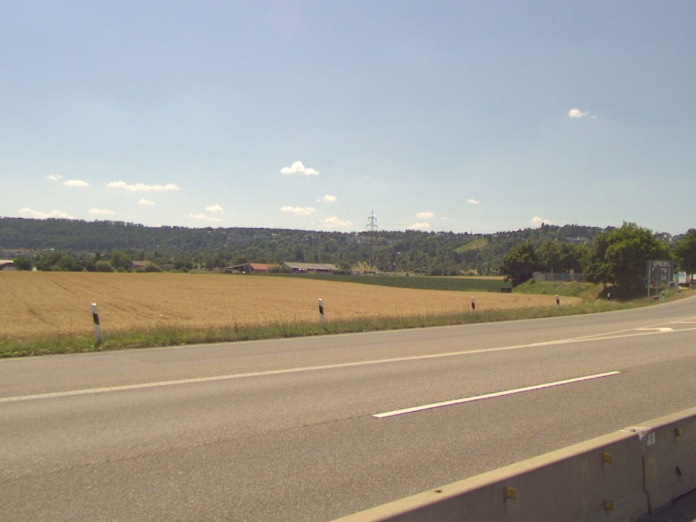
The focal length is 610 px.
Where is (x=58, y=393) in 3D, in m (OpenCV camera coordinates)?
(-3.96, 1.74, 8.33)

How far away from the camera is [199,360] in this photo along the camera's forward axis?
39.2ft

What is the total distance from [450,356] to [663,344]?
6.53 metres

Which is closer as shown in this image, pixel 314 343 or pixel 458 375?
pixel 458 375

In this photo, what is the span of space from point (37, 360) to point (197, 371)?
12.3 ft

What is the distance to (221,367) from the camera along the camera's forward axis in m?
10.9

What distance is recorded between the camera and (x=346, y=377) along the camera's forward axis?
9.84 meters

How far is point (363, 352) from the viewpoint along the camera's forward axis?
43.9ft

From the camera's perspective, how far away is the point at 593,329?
2059 centimetres

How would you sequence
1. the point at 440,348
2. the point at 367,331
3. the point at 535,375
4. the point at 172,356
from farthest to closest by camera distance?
the point at 367,331 → the point at 440,348 → the point at 172,356 → the point at 535,375

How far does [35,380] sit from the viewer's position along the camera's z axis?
938 cm

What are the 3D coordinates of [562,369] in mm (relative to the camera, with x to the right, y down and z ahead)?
(3802, 1862, 10790)

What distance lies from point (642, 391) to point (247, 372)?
6138mm

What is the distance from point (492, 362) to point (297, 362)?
12.4ft

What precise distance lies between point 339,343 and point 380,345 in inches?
43.1

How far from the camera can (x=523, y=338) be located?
1721cm

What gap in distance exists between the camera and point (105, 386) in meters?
8.91

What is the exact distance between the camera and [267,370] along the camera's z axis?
34.6ft

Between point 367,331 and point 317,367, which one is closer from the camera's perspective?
point 317,367

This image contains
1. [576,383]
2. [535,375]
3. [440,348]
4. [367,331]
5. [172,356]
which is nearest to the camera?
[576,383]

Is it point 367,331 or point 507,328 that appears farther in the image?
point 507,328

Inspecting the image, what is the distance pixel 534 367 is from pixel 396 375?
9.49 ft

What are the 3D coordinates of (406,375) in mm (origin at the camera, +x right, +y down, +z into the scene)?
(965, 1825, 10024)
